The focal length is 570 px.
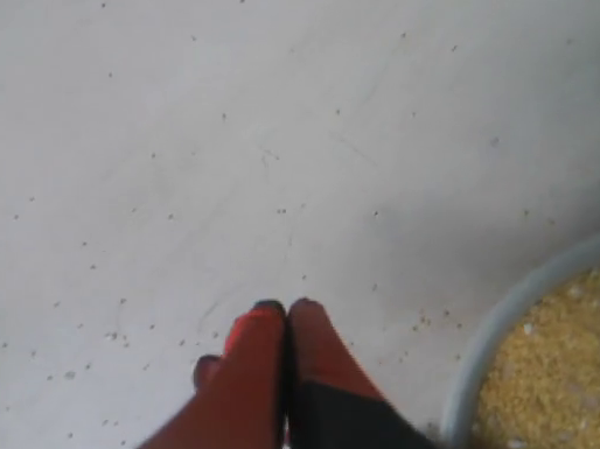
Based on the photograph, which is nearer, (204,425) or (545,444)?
(204,425)

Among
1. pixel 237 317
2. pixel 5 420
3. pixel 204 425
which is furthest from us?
pixel 5 420

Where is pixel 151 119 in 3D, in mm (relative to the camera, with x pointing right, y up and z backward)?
(-61, 43, -234)

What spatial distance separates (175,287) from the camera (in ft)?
0.752

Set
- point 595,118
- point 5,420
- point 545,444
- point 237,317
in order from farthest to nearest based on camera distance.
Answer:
1. point 5,420
2. point 237,317
3. point 595,118
4. point 545,444

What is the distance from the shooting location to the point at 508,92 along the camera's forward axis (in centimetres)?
20.0

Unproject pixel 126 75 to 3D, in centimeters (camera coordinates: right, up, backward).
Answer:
(-7.3, 6.3, -23.7)

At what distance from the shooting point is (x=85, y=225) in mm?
239

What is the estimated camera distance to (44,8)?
24.7 centimetres

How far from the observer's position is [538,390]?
155mm

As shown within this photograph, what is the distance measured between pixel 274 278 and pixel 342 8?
106 millimetres

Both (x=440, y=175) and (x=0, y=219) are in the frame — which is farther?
(x=0, y=219)

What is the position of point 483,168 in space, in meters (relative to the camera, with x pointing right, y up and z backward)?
(0.064, 0.020, -0.202)

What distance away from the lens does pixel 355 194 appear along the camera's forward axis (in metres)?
0.213

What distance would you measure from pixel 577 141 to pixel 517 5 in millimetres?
52

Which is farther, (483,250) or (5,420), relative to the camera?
(5,420)

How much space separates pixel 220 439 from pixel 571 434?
0.119 meters

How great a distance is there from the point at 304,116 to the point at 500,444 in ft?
0.416

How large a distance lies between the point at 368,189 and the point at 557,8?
0.089 metres

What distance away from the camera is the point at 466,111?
204 mm

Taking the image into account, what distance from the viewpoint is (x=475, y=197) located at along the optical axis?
0.203 metres

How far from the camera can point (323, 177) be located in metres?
0.216

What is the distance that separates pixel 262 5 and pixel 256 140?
0.054m
